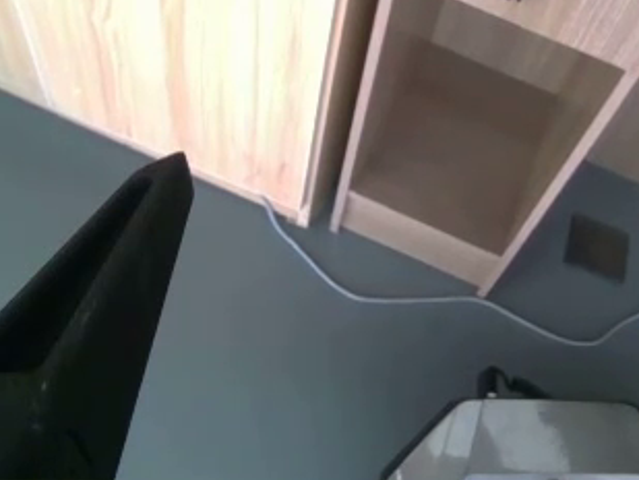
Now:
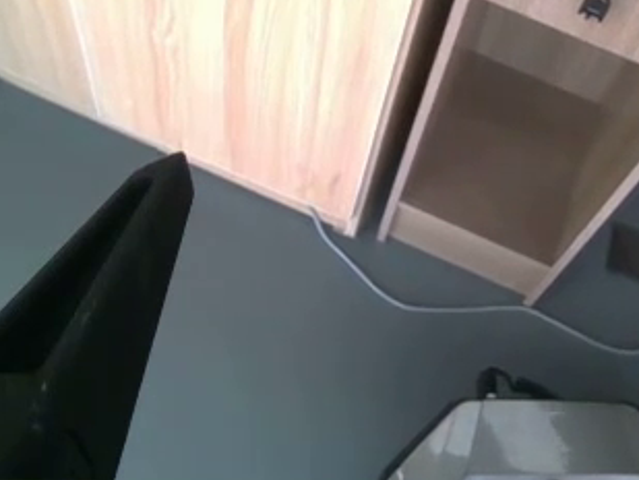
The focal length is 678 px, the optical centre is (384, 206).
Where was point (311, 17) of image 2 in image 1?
[242, 0]
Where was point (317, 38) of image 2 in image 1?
[250, 22]
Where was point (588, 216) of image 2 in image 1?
[533, 204]
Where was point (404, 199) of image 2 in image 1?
[353, 189]
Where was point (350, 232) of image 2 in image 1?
[303, 223]
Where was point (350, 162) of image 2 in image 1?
[294, 149]
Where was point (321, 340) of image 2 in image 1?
[269, 330]
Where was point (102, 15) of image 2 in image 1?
[42, 1]
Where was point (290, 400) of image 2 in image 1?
[234, 389]
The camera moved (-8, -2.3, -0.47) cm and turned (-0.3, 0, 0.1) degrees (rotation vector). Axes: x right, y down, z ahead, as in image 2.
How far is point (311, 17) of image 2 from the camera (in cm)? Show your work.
Same point in image 1: (242, 0)
Lens distortion: small
With the camera's turn undone = (242, 0) rotated by (0.3, 0, -0.1) degrees = (241, -4)
Shift in x = 241 - 311 = -70 px
Pixels from centre = 241 - 384 = -143 px
Depth = (focal length × move right - pixels from centre × move ahead) / shift = (678 × (-8) - (-143) × (-0.47)) / (-70) = (-5424 - 67.21) / (-70) = -5491.21 / (-70) = 78.4 cm
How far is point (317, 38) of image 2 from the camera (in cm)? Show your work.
Same point in image 1: (250, 22)
Lens distortion: small
With the camera's turn undone = (250, 22) rotated by (0.3, 0, -0.1) degrees = (249, 18)
Shift in x = 249 - 317 = -68 px
Pixels from centre = 249 - 384 = -135 px
Depth = (focal length × move right - pixels from centre × move ahead) / shift = (678 × (-8) - (-135) × (-0.47)) / (-68) = (-5424 - 63.45) / (-68) = -5487.45 / (-68) = 80.7 cm
